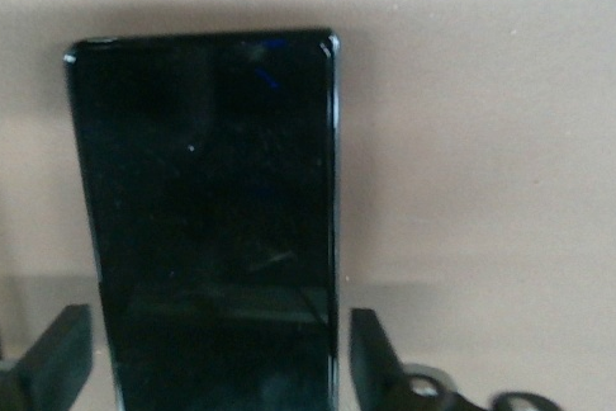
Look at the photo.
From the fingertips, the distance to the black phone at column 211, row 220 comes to 53 millimeters.
